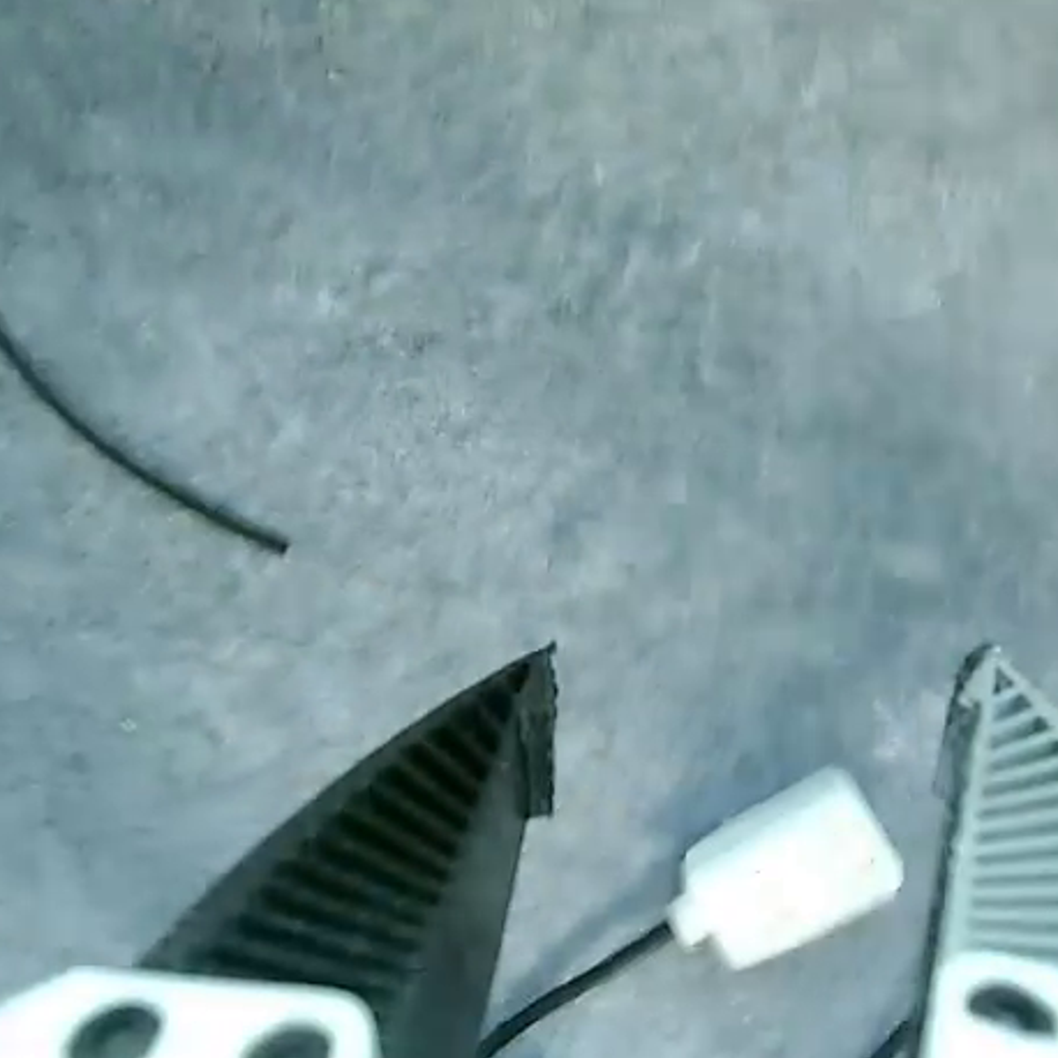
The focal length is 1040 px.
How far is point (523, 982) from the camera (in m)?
0.282
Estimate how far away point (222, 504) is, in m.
0.290
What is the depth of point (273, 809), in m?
0.292
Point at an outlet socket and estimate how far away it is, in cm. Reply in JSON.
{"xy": [786, 865], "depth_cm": 25.0}
